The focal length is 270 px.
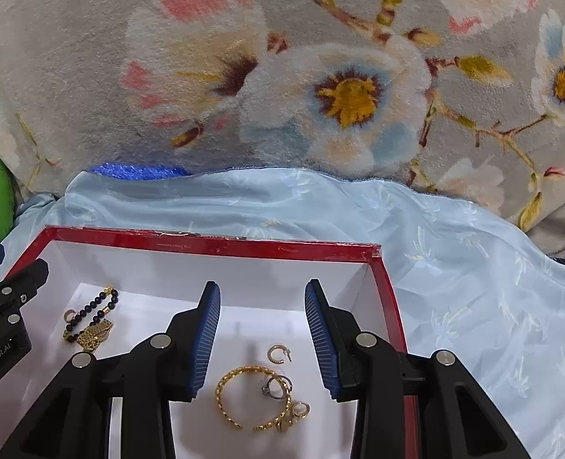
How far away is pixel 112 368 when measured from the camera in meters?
0.063

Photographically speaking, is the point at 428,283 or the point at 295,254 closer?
the point at 295,254

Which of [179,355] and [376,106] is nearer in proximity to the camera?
[179,355]

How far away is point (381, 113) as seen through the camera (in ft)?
0.864

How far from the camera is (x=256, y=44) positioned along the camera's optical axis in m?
0.217

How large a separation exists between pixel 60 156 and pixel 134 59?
8.81 inches

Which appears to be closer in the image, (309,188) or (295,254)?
(295,254)

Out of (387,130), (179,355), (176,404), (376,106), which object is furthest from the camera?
(387,130)

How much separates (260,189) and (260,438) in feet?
0.799

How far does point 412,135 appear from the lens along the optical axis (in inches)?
11.15

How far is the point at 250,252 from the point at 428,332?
18.8 cm

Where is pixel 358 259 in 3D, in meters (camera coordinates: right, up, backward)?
(0.059, -0.023, -0.205)

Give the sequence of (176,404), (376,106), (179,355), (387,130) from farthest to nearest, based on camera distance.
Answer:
(387,130)
(376,106)
(176,404)
(179,355)

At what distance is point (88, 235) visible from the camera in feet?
0.685

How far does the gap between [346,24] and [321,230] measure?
206mm

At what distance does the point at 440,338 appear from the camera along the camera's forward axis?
21.8cm

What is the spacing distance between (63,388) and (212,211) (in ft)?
0.859

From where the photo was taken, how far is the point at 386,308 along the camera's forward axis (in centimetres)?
16.9

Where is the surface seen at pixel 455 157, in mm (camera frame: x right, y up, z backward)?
(224, 90, -289)

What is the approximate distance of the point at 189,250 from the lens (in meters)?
0.209

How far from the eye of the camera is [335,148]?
30.3 centimetres

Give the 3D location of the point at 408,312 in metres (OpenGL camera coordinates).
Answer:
(0.126, -0.082, -0.240)

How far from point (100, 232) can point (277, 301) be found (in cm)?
17.5
